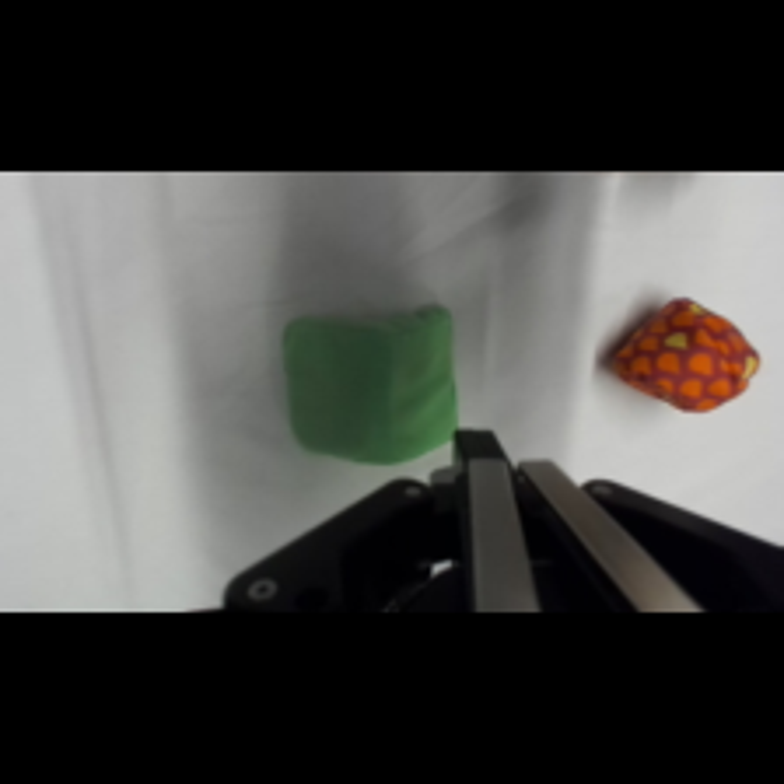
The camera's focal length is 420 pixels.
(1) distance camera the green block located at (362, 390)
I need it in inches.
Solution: 8.9 inches
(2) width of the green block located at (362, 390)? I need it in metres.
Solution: 0.095 metres
